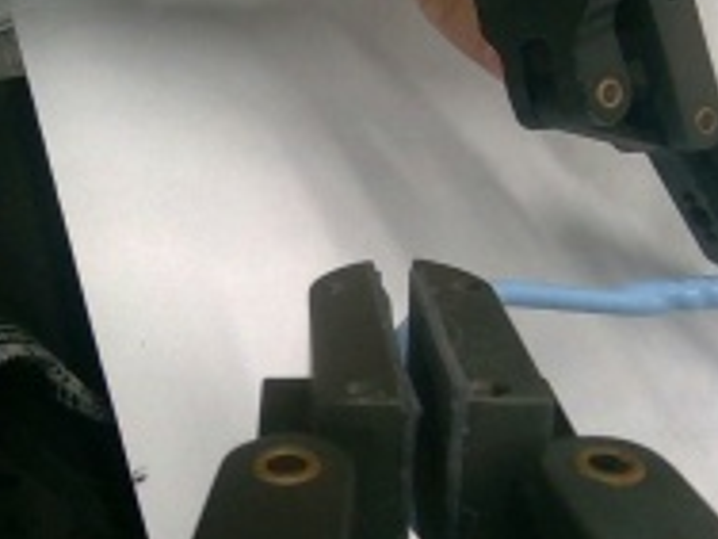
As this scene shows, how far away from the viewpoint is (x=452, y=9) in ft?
0.591

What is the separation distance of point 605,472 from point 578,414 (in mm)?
118

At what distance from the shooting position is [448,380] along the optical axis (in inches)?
3.22

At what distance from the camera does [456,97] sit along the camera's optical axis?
229 millimetres

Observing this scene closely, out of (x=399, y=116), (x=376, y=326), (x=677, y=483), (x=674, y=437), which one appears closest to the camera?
(x=677, y=483)

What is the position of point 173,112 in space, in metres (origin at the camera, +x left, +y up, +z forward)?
(0.053, 0.044, 0.234)

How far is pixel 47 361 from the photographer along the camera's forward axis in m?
0.252

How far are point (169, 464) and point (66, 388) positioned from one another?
0.306 feet

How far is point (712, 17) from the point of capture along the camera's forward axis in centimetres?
23.5

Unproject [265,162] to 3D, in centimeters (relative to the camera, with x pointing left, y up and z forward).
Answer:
(2.5, 2.9, 22.4)

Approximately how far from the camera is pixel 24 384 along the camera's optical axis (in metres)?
0.260

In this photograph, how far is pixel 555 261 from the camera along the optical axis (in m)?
0.203

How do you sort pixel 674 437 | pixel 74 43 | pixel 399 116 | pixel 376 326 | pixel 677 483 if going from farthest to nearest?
pixel 74 43 → pixel 399 116 → pixel 674 437 → pixel 376 326 → pixel 677 483

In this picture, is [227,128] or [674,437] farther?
[227,128]

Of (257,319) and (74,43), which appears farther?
(74,43)

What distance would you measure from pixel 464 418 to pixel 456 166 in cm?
14.8

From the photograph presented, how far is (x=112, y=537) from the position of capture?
9.72 inches

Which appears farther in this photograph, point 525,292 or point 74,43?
point 74,43

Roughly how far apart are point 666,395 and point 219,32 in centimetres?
15.9

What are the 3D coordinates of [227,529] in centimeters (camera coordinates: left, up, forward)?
(1.0, -2.0, 6.2)

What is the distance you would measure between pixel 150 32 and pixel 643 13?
0.489 ft

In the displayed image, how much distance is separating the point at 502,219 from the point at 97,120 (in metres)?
0.117

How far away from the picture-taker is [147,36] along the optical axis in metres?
0.248
